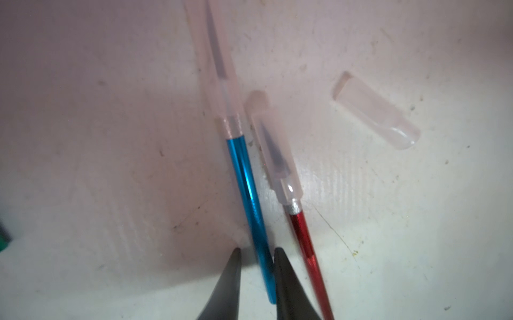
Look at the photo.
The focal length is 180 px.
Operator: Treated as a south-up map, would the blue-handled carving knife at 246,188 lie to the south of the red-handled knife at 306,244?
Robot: yes
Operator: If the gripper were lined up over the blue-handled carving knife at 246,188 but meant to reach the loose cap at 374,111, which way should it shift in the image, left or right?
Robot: right
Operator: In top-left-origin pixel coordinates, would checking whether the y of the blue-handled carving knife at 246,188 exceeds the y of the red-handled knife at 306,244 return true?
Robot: no
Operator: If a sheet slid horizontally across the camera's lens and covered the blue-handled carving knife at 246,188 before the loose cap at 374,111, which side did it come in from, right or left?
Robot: left
